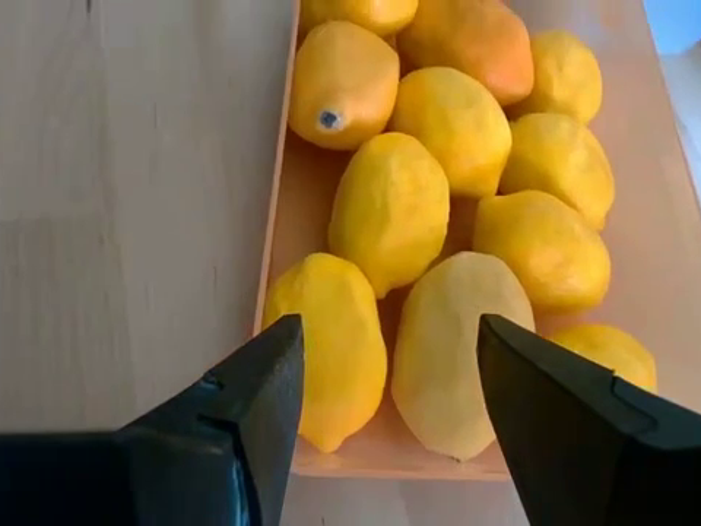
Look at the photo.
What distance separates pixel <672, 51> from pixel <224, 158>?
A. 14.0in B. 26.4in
A
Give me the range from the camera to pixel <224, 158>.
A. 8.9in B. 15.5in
A
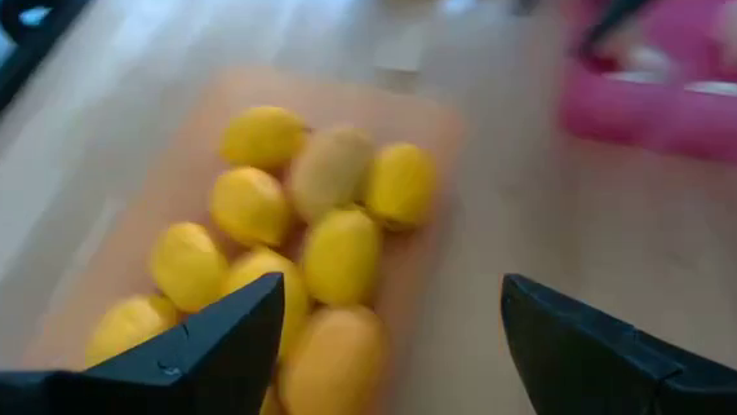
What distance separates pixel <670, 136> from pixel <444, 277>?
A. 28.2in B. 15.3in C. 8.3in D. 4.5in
C
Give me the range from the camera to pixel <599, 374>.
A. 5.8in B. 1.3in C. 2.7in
C
